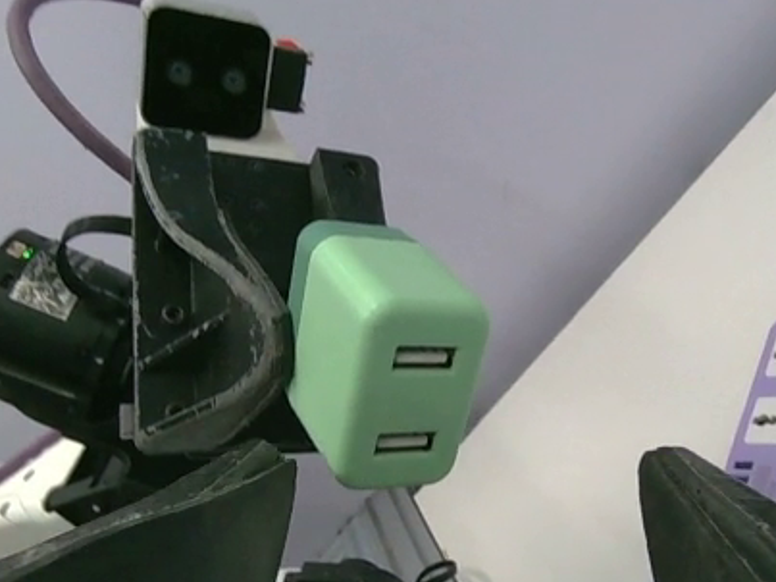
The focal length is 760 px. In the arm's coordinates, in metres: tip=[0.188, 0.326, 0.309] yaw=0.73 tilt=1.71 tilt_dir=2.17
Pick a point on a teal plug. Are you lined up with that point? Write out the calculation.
Teal plug: pixel (389, 334)
Where the gripper would land if lowered straight down: (463, 462)
Error right in the image ~ 0.010 m (measured in the arm's xy plane; from this camera angle, the point appears left of the landing spot)
Error up in the image ~ 0.003 m
Image right, in the arm's axes = (cos(yaw), sin(yaw)) = (cos(0.73), sin(0.73)) = (0.745, 0.667)
Image up, in the arm's axes = (-sin(yaw), cos(yaw)) = (-0.667, 0.745)
Move = error right * image right + error up * image up = 0.010 * (0.745, 0.667) + 0.003 * (-0.667, 0.745) = (0.005, 0.009) m
Goal = tip + move = (0.188, 0.326) + (0.005, 0.009) = (0.193, 0.335) m
Length of the move = sqrt(0.005**2 + 0.009**2) = 0.010 m
Lined up (within 0.02 m)? 0.010 < 0.02, so yes
